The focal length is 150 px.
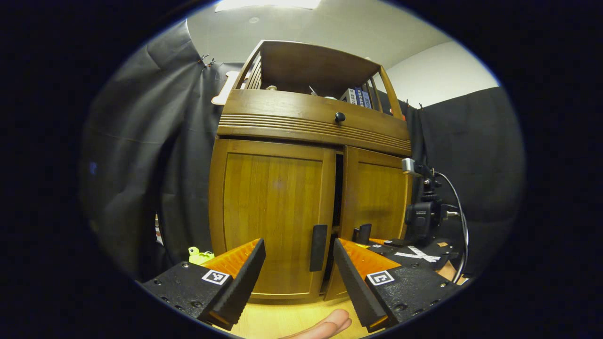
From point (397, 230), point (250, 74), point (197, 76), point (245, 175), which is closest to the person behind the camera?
point (245, 175)

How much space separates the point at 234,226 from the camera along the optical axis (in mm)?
276

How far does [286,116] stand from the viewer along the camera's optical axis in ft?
1.066

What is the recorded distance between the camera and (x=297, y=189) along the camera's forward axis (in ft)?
1.035

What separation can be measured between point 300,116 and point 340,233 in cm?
32.4

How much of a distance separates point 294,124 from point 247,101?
0.135 meters

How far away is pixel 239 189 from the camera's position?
0.288 metres

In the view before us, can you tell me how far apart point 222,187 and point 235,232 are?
0.367ft

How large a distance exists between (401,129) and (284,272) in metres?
0.588

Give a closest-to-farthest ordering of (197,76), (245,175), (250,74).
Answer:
(245,175) → (250,74) → (197,76)

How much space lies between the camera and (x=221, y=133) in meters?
0.284

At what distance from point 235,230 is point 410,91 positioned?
5.956ft

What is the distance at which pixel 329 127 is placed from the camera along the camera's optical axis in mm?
343

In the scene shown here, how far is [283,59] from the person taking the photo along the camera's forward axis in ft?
1.725

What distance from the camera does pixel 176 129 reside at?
0.497 m

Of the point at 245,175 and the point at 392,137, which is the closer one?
the point at 245,175

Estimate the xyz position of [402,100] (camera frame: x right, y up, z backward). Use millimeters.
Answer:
(988, 785, -1065)

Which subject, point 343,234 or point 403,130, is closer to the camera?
point 343,234

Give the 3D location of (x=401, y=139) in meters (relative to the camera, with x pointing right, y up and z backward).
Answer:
(0.321, 0.117, -0.391)

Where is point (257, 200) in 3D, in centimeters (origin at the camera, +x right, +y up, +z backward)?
(-8.8, -6.8, -29.5)

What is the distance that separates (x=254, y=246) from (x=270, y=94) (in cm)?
36.6

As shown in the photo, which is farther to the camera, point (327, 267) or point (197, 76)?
point (197, 76)

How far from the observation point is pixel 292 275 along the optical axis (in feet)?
0.962
